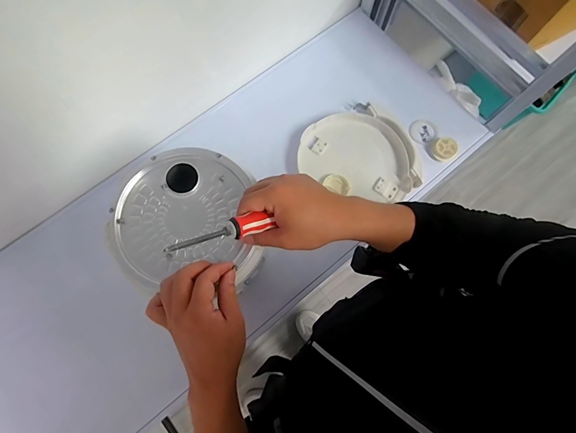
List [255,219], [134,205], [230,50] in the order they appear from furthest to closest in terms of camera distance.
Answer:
[230,50] > [134,205] > [255,219]

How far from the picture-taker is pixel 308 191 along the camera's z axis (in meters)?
0.368

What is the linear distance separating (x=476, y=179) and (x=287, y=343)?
4.575 feet

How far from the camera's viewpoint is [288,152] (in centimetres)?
66.3

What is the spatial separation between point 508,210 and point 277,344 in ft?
4.933

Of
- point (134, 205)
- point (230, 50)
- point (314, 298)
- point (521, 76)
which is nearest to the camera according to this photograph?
point (134, 205)

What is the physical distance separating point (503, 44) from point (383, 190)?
0.354 metres

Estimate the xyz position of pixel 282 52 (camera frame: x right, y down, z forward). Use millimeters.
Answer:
(-11, -346, 722)

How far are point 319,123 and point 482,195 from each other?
5.473ft

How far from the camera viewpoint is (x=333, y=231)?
370 millimetres

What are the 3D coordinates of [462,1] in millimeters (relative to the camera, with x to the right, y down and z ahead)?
(337, -416, 661)

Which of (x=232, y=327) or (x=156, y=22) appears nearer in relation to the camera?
(x=232, y=327)

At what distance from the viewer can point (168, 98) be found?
0.751m

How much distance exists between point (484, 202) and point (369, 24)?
1.576 meters

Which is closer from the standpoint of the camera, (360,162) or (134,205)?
(134,205)

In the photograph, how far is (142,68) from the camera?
710mm

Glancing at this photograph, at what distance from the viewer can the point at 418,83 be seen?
738 mm

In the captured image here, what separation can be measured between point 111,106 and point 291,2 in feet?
1.378

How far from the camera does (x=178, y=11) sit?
66.3cm

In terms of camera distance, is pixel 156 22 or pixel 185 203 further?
pixel 156 22

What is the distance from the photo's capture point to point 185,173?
0.453 m

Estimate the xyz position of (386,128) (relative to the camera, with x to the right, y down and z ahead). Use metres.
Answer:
(0.194, -0.173, 0.670)

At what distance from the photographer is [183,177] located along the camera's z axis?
452 millimetres
